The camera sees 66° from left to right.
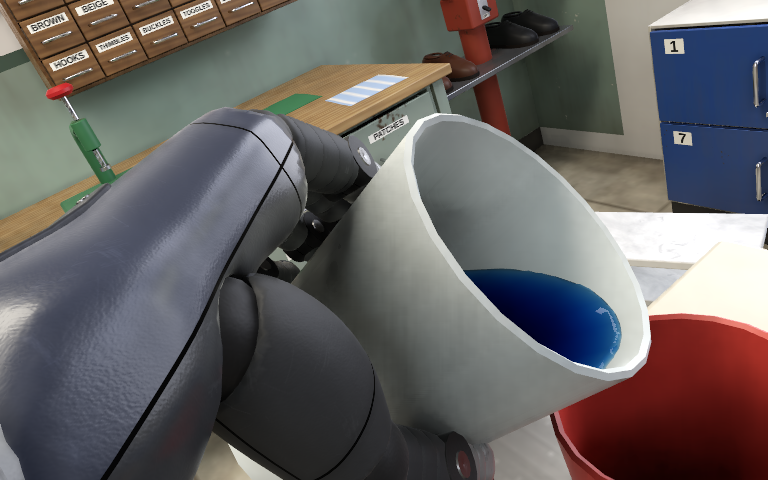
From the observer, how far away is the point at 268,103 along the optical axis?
2003mm

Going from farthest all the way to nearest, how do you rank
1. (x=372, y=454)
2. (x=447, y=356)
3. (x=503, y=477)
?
(x=503, y=477) > (x=447, y=356) > (x=372, y=454)

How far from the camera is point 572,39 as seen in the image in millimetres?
2605

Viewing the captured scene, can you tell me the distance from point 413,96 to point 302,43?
0.72 m

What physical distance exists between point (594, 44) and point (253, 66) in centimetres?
144.4

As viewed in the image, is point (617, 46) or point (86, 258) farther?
point (617, 46)

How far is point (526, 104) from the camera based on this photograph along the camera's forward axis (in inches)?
116.81

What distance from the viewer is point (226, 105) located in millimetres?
2135

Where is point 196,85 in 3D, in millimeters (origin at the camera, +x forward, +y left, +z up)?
(2061, 656, 540)

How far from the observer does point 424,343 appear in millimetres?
136

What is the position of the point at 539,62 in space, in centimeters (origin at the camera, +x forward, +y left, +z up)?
(282.6, -74.6, 85.1)

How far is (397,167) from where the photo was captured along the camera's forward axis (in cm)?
14.2

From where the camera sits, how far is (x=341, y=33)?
7.609 ft

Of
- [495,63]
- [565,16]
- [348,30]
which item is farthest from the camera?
[565,16]

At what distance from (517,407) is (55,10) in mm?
1862

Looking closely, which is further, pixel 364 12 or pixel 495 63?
pixel 364 12

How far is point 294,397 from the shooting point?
99 millimetres

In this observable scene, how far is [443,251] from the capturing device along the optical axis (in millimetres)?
127

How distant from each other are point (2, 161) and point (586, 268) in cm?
203.7

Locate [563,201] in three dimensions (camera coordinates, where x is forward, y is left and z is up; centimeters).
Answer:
(19.5, -5.9, 1.3)

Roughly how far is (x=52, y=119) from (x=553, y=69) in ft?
6.91

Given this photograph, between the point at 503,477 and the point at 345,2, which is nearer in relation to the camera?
the point at 503,477

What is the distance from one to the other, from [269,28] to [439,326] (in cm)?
221.7
